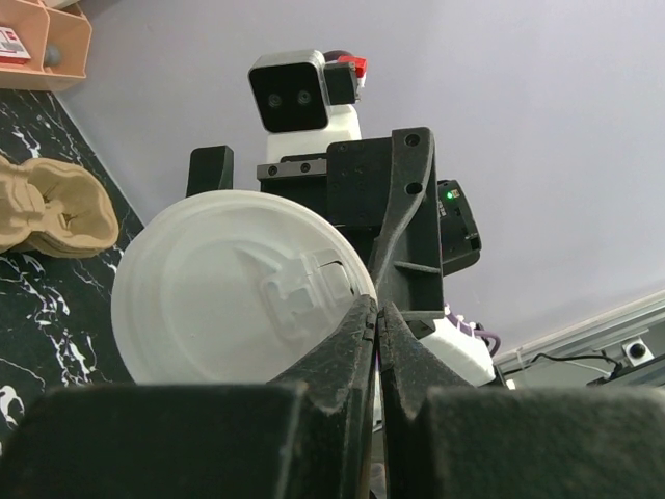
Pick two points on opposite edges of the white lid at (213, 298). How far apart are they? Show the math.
Real size ≈ 7.9 cm
Endpoints: (126, 365), (319, 217)
Size in pixels = √((319 - 126)² + (365 - 217)²) = 243 px
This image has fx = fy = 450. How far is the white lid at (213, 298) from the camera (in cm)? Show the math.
Distance = focal length × real size / size in pixels = 450 × 7.9 / 243 = 14.6 cm
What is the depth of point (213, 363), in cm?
14.8
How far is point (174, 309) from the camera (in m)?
0.147
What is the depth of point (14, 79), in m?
0.540
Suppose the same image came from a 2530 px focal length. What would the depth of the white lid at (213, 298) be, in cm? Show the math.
Distance = focal length × real size / size in pixels = 2530 × 7.9 / 243 = 82.3 cm
